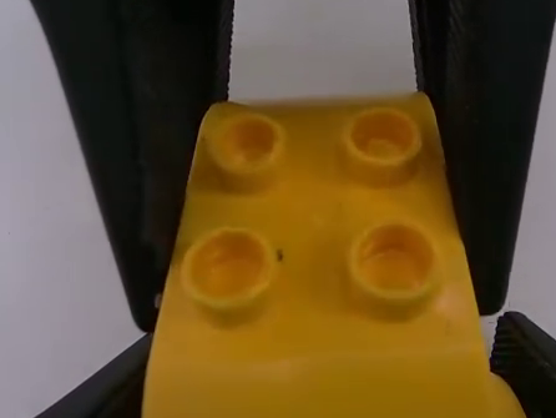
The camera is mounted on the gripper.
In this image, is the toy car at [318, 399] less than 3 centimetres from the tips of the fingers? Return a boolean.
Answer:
False
